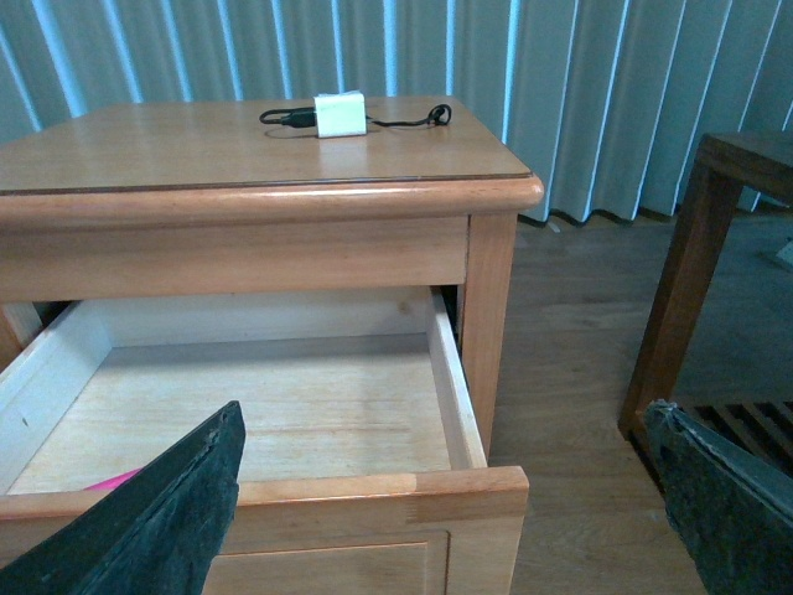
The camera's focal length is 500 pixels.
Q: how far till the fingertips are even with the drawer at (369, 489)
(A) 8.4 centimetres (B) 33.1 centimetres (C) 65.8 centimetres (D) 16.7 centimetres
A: A
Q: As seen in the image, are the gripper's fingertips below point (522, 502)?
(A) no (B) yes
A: A
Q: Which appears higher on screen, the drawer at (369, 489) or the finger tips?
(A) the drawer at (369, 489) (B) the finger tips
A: B
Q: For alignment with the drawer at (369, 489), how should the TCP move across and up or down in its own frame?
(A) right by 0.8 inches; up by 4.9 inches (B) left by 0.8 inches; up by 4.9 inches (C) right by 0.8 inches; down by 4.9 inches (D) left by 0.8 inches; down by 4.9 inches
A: D
